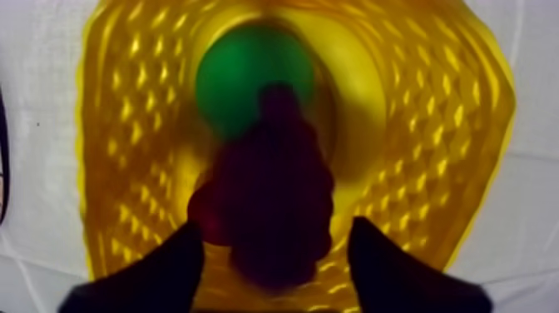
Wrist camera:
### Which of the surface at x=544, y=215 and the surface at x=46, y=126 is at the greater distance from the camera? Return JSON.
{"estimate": "surface at x=544, y=215"}

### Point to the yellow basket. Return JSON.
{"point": [415, 125]}

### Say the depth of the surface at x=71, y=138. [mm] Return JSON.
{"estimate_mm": 206}

